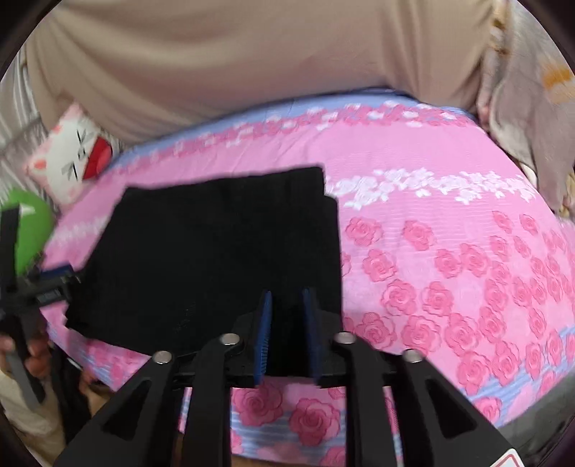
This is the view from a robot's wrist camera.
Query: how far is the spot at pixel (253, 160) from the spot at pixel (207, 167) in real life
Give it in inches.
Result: 3.7
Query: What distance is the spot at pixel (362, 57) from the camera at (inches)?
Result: 14.4
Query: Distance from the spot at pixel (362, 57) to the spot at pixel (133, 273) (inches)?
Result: 23.4
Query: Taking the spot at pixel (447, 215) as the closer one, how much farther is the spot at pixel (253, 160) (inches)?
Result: 5.9
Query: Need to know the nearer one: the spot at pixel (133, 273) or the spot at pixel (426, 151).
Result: spot at pixel (133, 273)
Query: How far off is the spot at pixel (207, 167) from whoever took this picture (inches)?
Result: 15.0
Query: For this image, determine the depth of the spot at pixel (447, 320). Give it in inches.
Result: 5.3
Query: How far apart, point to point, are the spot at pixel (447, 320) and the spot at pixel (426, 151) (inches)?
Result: 11.1
